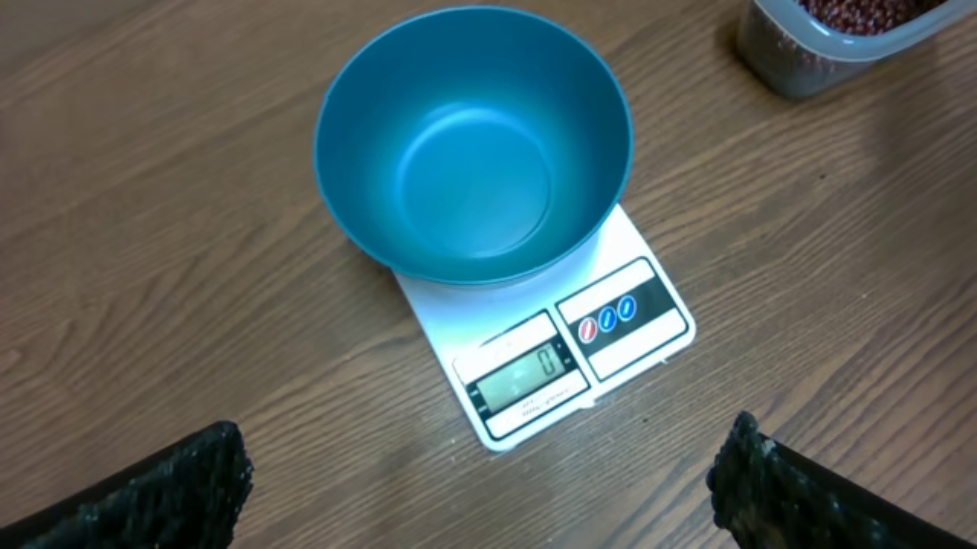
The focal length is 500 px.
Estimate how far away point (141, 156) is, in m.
0.39
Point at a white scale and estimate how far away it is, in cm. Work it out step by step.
Position in the image: (544, 340)
Edge pixels: (443, 368), (654, 257)
Size in the image = √((654 - 443)² + (368 - 257)²) = 238 px
Actual size ≈ 15.1 cm
Distance from the camera = focal length × actual size / size in the image = 500 × 15.1 / 238 = 31.7 cm
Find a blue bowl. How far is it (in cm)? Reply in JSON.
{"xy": [477, 131], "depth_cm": 33.0}
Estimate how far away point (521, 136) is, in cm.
32.7
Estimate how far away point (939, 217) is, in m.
0.34
